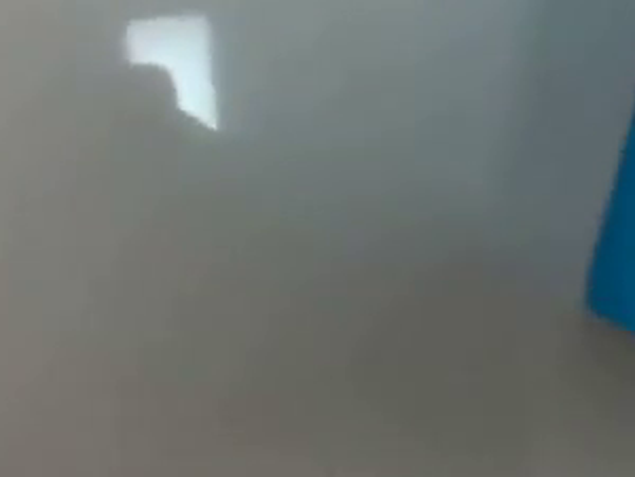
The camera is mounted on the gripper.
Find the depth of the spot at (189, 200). The camera sees the spot at (189, 200) at a depth of 0.118m.
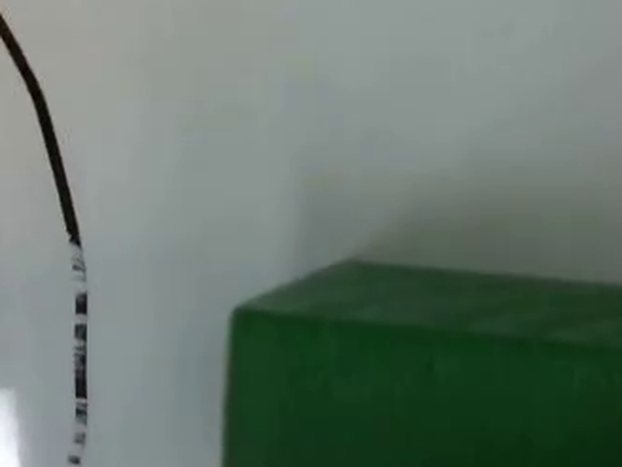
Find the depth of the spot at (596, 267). The camera sees the spot at (596, 267) at a depth of 0.158m.
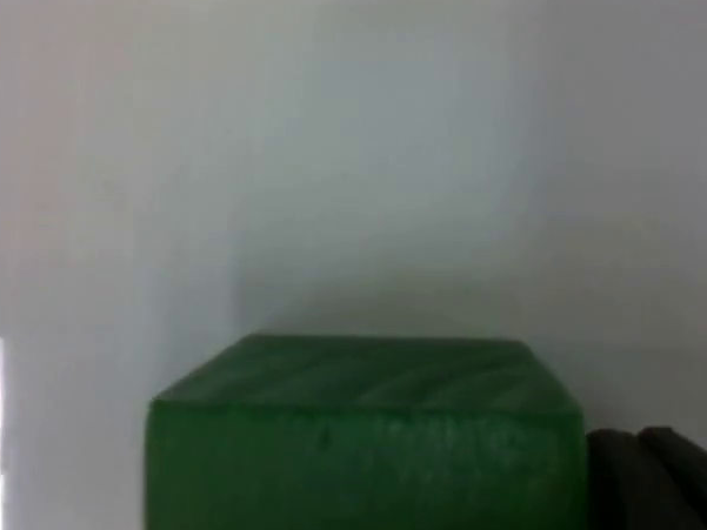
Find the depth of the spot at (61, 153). The camera sees the spot at (61, 153) at a depth of 0.140m.
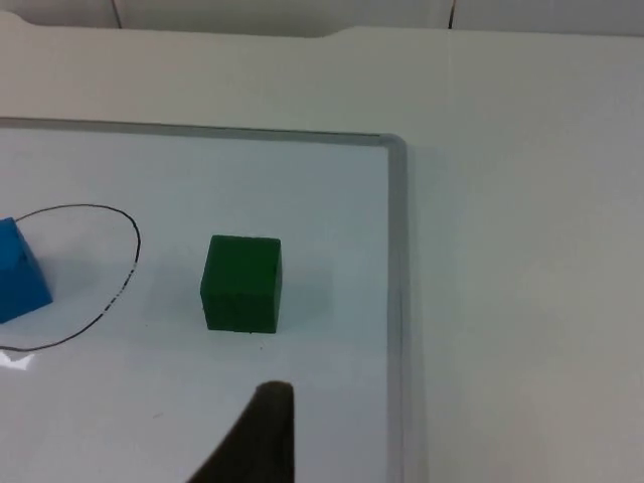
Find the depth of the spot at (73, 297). The camera sees the spot at (73, 297) at a depth of 0.456m.
